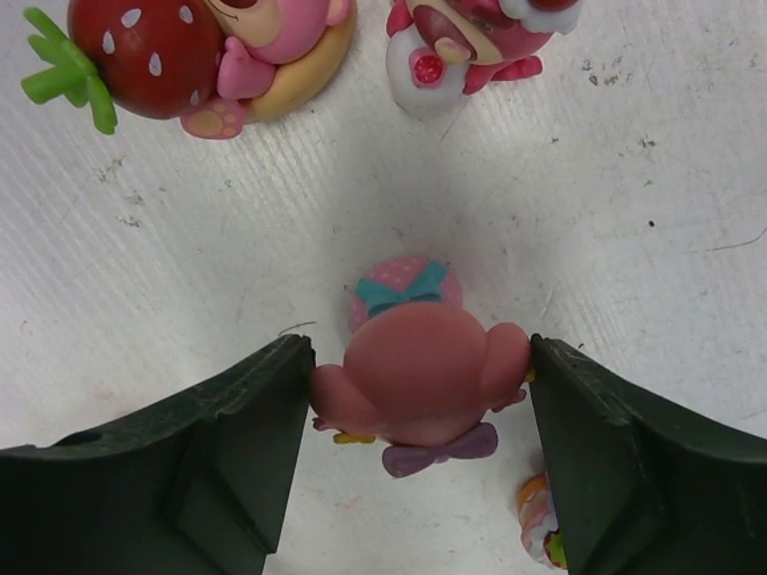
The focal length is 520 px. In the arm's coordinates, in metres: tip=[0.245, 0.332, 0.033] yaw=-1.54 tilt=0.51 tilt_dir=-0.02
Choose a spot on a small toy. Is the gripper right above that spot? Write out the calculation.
Small toy: at (417, 381)
Where the gripper would land: (411, 325)
Gap right in the picture: about 0.001 m
Gap up in the picture: about 0.000 m
Picture right, in the arm's axes = (cos(yaw), sin(yaw)) = (cos(-1.54), sin(-1.54)) = (0.031, -1.000)
Picture up, in the arm's axes = (-sin(yaw), cos(yaw)) = (1.000, 0.031)
Move = gap right * picture right + gap up * picture up = 0.001 * (0.031, -1.000) + 0.000 * (1.000, 0.031) = (0.000, -0.001) m
New position = tip + move = (0.245, 0.332) + (0.000, -0.001) = (0.245, 0.331) m
Distance to move = sqrt(0.000^2 + (-0.001)^2) = 0.001 m
Lined up (within 0.02 m)? 0.001 < 0.02, so yes
